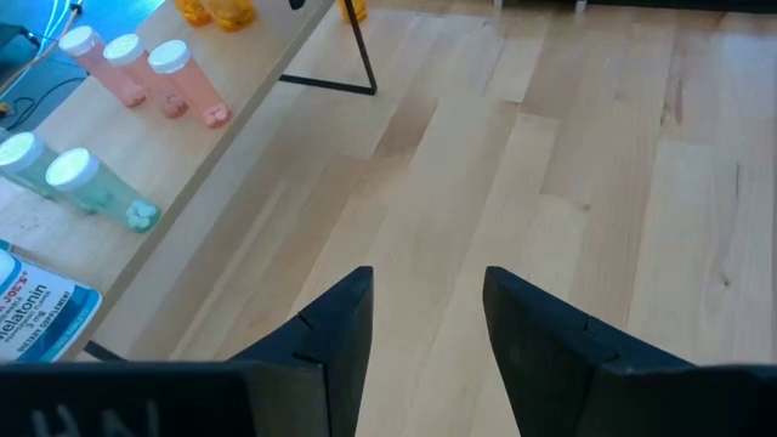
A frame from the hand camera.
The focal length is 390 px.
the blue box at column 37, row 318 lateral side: left
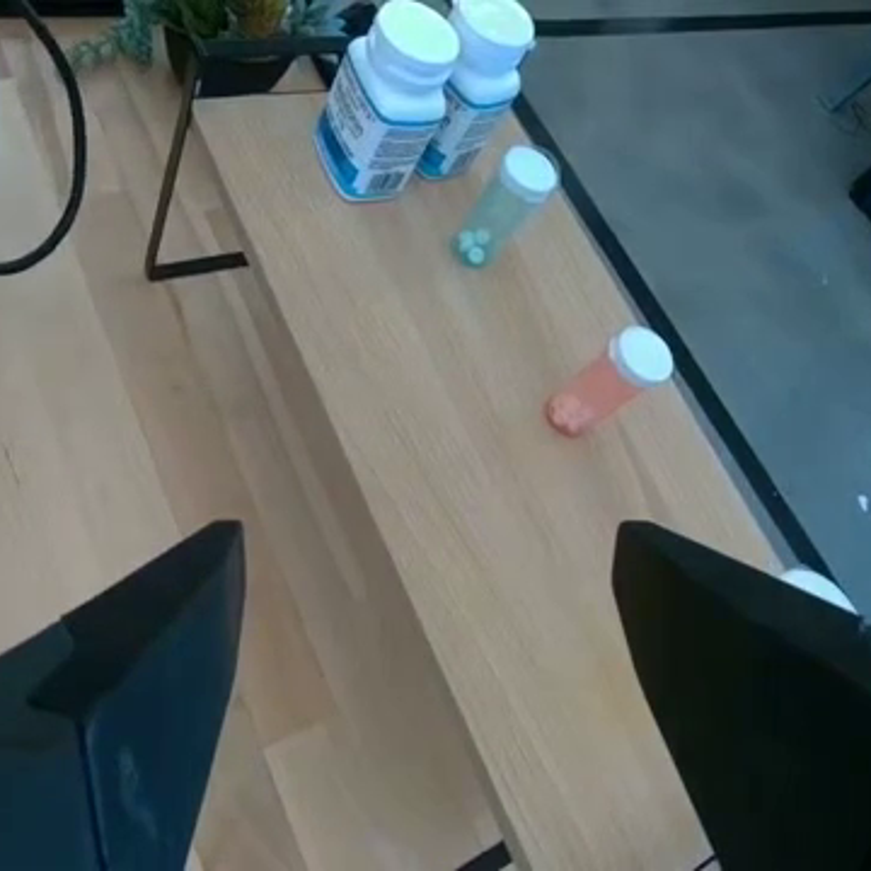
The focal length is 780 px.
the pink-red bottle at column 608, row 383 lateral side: right
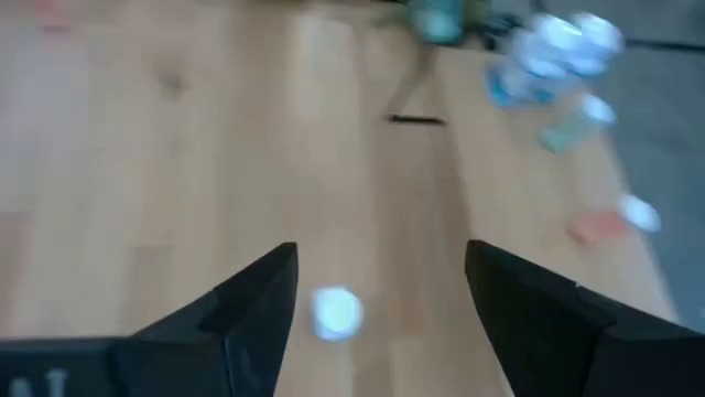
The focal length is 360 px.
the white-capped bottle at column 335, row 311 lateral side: left
